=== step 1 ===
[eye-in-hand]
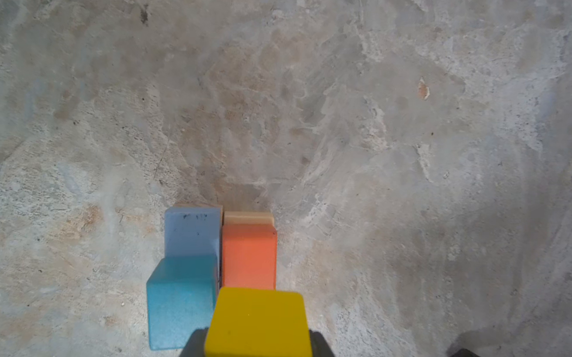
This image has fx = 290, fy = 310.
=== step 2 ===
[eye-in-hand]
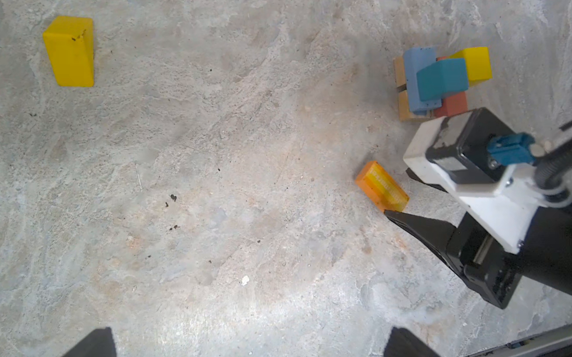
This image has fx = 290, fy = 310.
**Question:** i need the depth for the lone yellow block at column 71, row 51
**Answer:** 21.8 centimetres.

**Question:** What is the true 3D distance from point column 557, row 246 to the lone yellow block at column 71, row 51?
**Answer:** 37.4 centimetres.

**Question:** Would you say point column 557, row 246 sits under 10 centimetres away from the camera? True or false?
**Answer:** False.

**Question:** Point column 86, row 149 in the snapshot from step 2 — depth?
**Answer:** 24.0 centimetres.

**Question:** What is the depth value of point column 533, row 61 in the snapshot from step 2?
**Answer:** 42.1 centimetres.

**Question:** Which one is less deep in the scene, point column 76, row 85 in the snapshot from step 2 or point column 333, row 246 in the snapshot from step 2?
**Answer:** Point column 76, row 85 in the snapshot from step 2.

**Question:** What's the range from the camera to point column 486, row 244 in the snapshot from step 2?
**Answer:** 23.2 centimetres.

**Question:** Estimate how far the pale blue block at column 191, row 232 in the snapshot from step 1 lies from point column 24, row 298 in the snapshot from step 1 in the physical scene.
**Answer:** 11.8 centimetres.

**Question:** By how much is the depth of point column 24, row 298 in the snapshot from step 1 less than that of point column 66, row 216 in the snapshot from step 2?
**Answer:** 7.1 centimetres.

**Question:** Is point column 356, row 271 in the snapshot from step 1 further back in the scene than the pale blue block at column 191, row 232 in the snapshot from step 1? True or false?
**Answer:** True.

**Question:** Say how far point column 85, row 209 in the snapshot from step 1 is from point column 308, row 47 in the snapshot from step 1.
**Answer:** 16.4 centimetres.

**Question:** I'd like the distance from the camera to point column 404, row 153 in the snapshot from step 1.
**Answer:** 20.2 centimetres.

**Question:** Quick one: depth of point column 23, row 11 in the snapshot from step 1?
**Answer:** 14.8 centimetres.

